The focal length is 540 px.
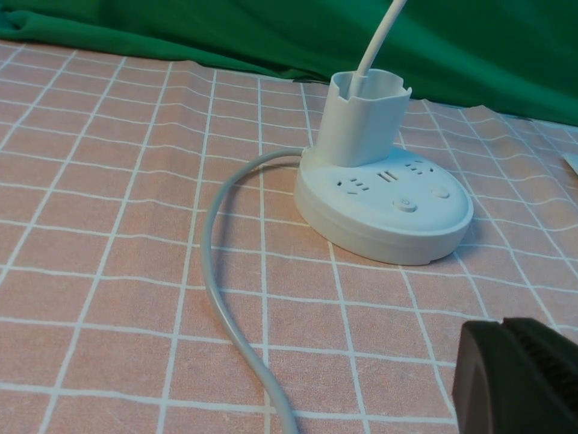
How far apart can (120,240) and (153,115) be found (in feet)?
0.570

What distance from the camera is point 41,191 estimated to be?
35.5cm

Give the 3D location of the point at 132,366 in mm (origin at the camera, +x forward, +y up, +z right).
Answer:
(258, -71, -74)

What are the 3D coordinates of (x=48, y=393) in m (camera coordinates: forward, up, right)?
(0.238, -0.077, -0.105)

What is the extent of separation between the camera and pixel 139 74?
0.537m

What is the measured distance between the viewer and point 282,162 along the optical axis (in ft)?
1.456

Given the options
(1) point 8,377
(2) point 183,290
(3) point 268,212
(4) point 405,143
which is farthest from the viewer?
(4) point 405,143

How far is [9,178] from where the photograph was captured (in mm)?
361

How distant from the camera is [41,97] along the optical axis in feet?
1.514

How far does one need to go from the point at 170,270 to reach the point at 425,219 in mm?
167

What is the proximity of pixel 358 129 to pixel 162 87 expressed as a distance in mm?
233

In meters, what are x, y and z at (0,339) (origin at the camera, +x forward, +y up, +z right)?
(0.257, -0.057, -0.135)

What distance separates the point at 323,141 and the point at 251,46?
238mm

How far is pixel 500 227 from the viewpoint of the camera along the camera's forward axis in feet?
1.359

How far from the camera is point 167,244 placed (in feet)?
1.097

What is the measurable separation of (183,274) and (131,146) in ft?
0.499

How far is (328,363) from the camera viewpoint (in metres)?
0.281

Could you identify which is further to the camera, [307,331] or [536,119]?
[536,119]

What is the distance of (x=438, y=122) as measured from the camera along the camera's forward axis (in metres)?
0.545

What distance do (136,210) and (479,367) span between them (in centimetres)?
29.0

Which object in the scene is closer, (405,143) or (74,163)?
(74,163)

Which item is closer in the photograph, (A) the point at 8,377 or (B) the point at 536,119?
(A) the point at 8,377

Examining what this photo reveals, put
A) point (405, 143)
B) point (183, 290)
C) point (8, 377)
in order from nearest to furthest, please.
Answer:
1. point (8, 377)
2. point (183, 290)
3. point (405, 143)
